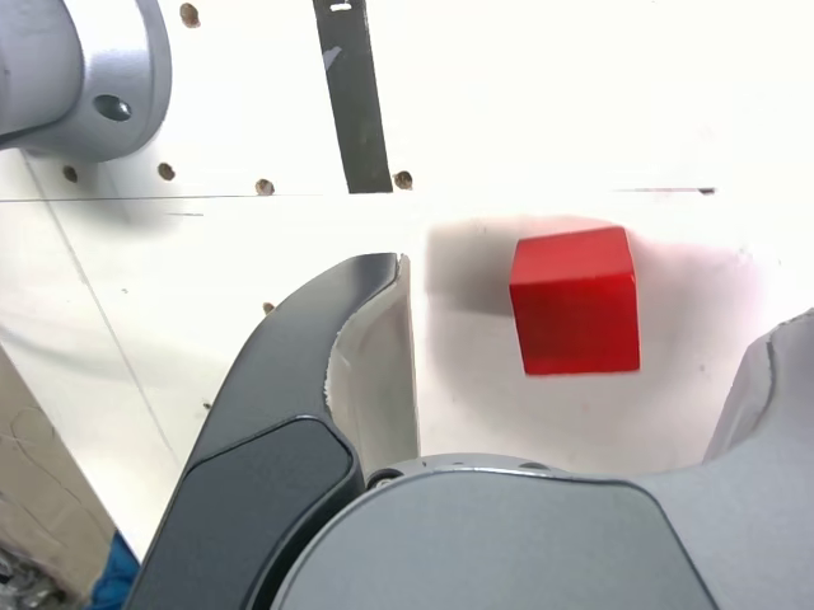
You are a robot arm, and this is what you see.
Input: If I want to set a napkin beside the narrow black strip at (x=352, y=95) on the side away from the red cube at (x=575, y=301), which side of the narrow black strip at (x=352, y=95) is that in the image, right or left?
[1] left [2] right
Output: 1
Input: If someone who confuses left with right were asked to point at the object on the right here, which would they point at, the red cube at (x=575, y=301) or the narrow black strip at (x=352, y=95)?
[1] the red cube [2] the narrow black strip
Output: 2
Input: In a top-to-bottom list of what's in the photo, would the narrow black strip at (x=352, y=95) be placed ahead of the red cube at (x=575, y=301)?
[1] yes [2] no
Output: 1
